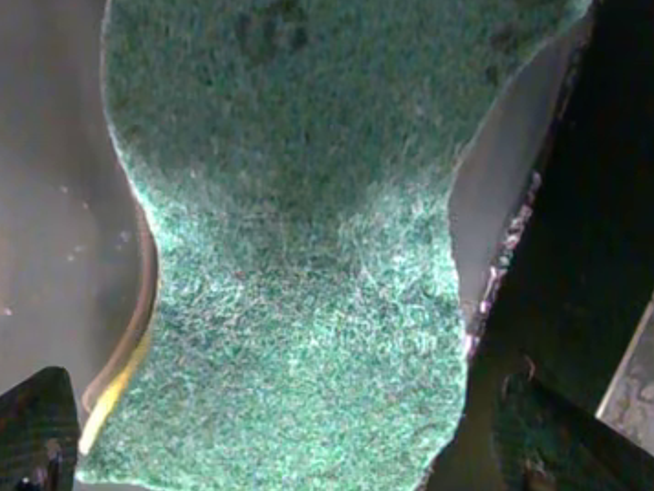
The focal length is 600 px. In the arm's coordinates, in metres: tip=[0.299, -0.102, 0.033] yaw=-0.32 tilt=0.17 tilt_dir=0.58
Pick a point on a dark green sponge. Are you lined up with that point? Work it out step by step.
Dark green sponge: at (328, 24)
Spot straight below the gripper: (263, 286)
Error right in the picture ~ 0.010 m
Error up in the picture ~ 0.057 m
Picture right, in the arm's axes = (cos(yaw), sin(yaw)) = (cos(-0.32), sin(-0.32)) = (0.949, -0.315)
Picture up, in the arm's axes = (-sin(yaw), cos(yaw)) = (0.315, 0.949)
Move = error right * picture right + error up * picture up = 0.010 * (0.949, -0.315) + 0.057 * (0.315, 0.949) = (0.027, 0.051) m
Goal = tip + move = (0.299, -0.102) + (0.027, 0.051) = (0.326, -0.051) m
Length of the move = sqrt(0.027**2 + 0.051**2) = 0.058 m
Lined up (within 0.02 m)? 0.058 >= 0.02, so no
